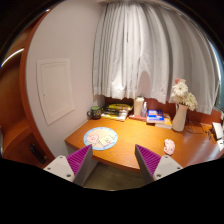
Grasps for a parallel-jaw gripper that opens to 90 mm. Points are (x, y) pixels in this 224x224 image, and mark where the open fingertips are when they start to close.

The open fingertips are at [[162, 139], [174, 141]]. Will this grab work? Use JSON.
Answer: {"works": false, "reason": "slips"}

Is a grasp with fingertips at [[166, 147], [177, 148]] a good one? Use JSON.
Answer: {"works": false, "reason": "finger_hits_object"}

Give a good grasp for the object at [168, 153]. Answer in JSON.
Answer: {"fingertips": [[163, 149], [174, 149]]}

